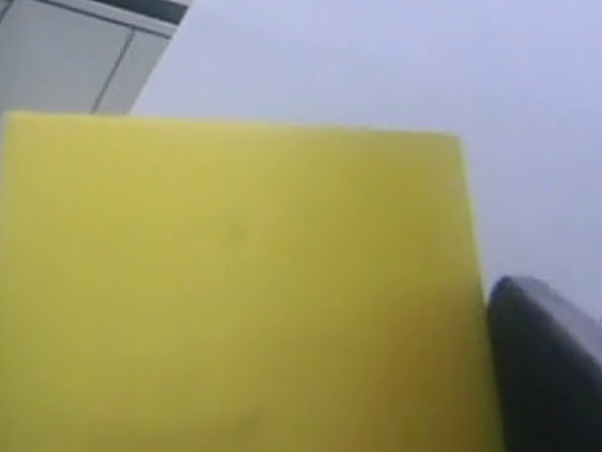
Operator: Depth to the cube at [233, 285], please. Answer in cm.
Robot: Approximately 10.8 cm
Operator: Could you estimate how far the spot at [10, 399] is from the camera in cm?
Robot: Approximately 10.1 cm
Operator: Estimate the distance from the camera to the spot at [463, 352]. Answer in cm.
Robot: Approximately 11.2 cm
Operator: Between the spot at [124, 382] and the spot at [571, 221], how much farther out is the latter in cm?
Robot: Approximately 9.2 cm
